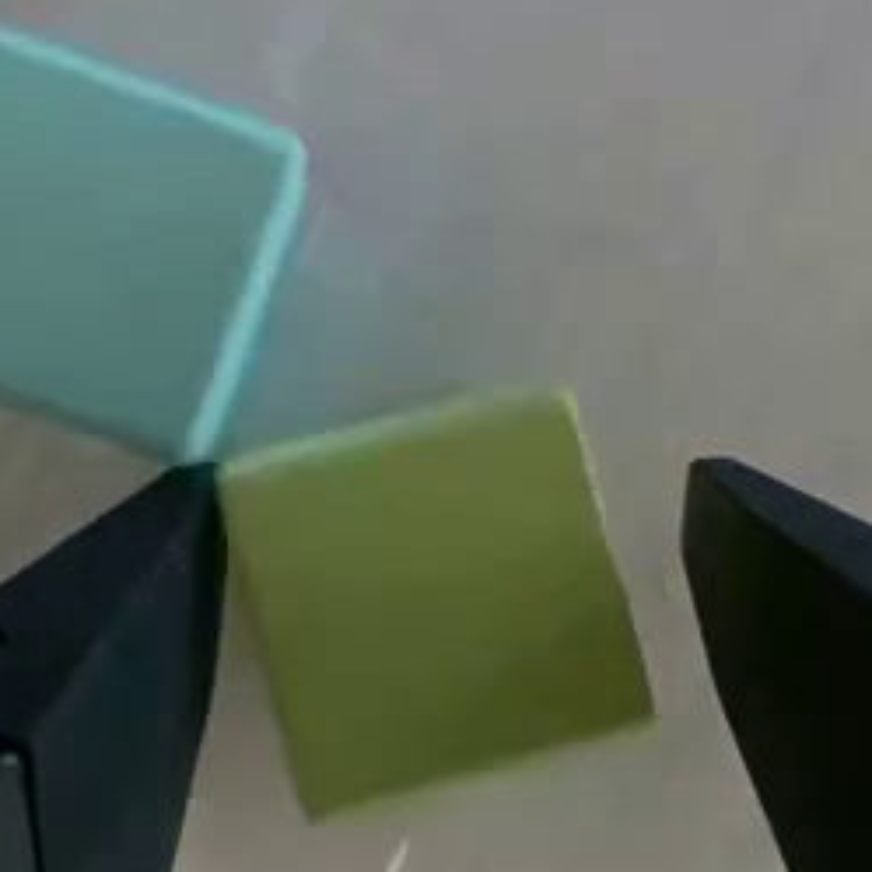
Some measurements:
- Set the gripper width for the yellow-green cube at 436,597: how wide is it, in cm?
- 3.2cm.
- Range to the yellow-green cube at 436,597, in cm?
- 9.9cm.
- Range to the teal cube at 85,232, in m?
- 0.097m.
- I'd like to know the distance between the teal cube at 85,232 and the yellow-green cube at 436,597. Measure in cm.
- 4.3cm.
